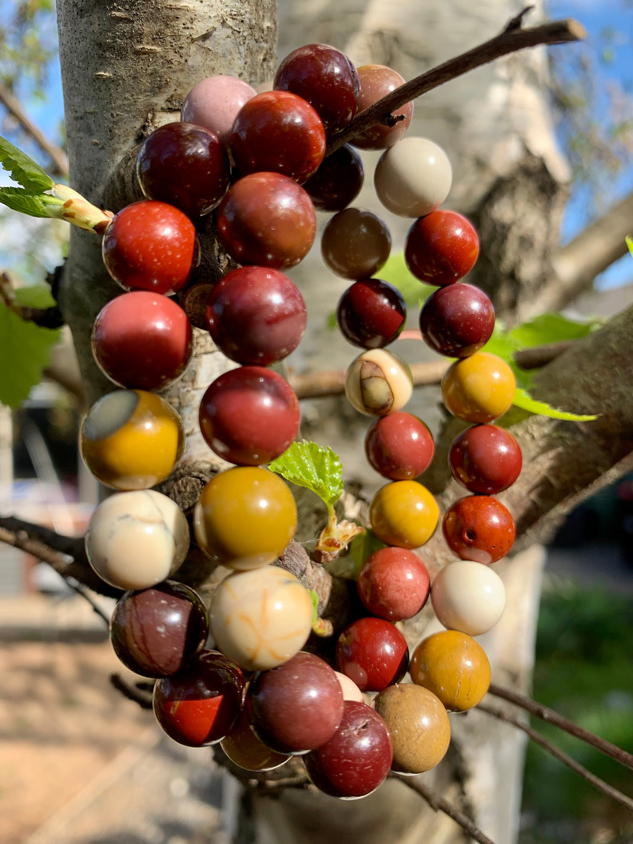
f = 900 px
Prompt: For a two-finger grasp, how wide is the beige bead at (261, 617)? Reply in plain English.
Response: Around 10 millimetres across.

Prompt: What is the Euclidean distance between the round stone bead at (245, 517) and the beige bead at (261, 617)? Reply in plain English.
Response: It comes to 10 millimetres.

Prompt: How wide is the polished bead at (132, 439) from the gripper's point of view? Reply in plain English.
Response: About 10 millimetres across.

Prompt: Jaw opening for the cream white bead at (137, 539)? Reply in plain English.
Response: The cream white bead at (137, 539): about 10 millimetres.

